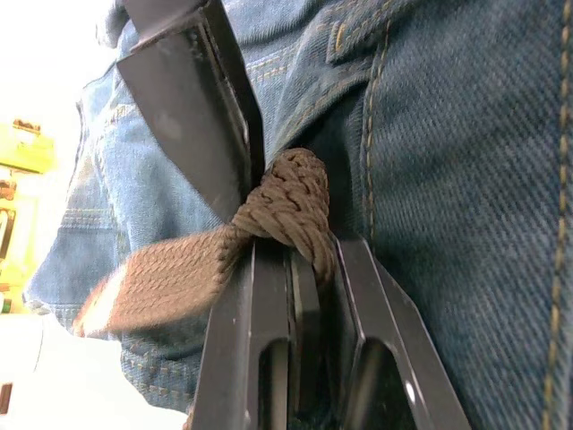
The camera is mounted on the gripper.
<question>Can you tell how far the brown belt at (292,202) is from the camera? (in centimetres)</question>
<answer>Judging by eye, the brown belt at (292,202) is 7.5 cm from the camera.</answer>
<question>Can you tell how far the spot at (261,275) is from the camera? (in centimetres)</question>
<answer>Judging by eye, the spot at (261,275) is 6.3 cm from the camera.</answer>
<question>Can you tell how far the spot at (139,55) is from the camera? (in centimetres)</question>
<answer>Judging by eye, the spot at (139,55) is 7.1 cm from the camera.</answer>
<question>Can you tell how far the spot at (500,327) is from the camera? (in centimetres)</question>
<answer>Judging by eye, the spot at (500,327) is 6.0 cm from the camera.</answer>
